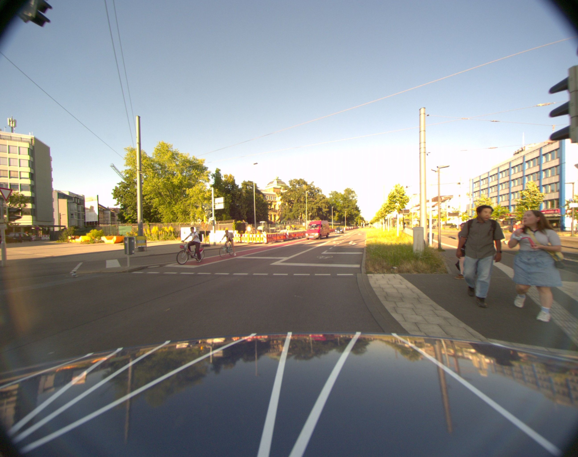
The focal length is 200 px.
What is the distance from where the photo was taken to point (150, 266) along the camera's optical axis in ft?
33.0

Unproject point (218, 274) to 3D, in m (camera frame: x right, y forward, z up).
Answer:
(-2.72, 7.70, -1.66)

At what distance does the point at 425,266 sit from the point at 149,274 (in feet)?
33.5

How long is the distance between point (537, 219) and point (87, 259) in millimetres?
20102

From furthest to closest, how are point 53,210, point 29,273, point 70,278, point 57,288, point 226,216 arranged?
point 53,210 → point 226,216 → point 29,273 → point 70,278 → point 57,288

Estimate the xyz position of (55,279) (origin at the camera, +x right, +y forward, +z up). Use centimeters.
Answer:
(-870, 754, -182)

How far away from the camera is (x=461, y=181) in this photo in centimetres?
1299

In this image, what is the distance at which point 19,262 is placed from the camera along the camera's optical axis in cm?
1295

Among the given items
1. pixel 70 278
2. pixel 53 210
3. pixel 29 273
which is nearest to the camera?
pixel 70 278

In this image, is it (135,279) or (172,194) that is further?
(172,194)

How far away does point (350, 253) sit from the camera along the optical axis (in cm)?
1213

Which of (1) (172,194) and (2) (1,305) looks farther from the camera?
(1) (172,194)

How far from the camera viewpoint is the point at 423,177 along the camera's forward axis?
11.9m

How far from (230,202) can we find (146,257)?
4842 centimetres

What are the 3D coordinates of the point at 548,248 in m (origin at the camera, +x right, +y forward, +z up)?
(3.89, 3.06, -0.26)

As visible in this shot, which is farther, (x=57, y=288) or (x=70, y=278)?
(x=70, y=278)

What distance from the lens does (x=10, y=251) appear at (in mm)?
20077

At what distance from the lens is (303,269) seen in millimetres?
7817

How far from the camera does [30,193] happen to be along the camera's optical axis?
178ft

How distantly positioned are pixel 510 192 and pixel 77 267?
8264 cm

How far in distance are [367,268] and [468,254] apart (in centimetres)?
347

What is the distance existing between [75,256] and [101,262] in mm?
6322

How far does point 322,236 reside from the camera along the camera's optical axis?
2669 centimetres
